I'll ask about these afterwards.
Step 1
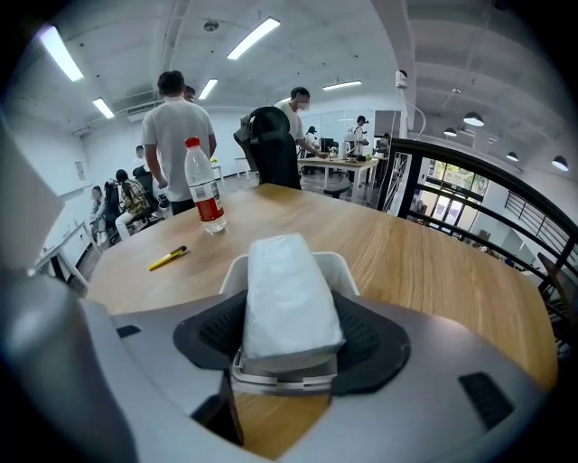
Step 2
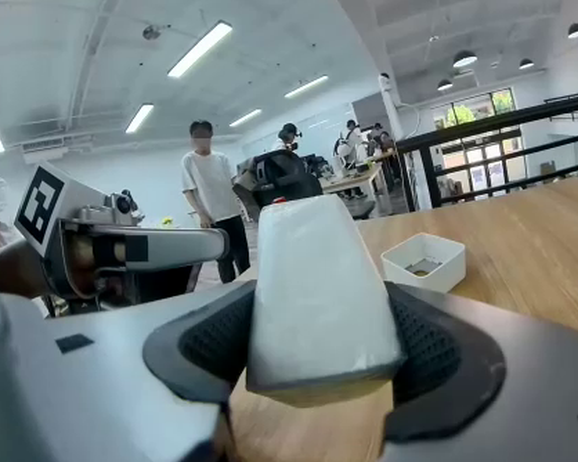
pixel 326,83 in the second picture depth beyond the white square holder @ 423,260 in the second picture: 4125 millimeters
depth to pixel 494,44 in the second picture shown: 2290 millimeters
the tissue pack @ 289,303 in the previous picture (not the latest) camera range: 74 millimeters
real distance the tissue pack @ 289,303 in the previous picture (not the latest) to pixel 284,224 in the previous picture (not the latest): 262 millimeters
